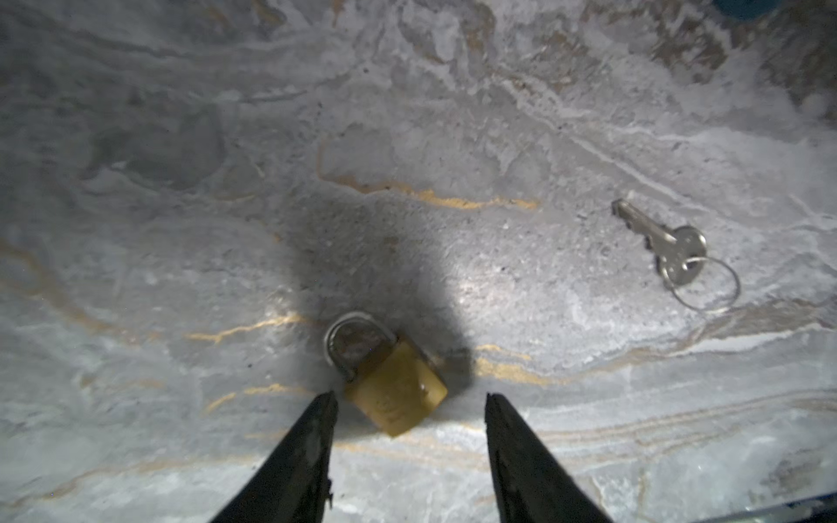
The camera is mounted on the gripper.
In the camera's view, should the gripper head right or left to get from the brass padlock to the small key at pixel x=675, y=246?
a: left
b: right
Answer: b
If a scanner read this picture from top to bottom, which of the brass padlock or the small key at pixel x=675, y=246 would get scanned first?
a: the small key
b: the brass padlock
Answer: a
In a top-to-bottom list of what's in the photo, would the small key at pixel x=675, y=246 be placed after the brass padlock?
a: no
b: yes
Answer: a
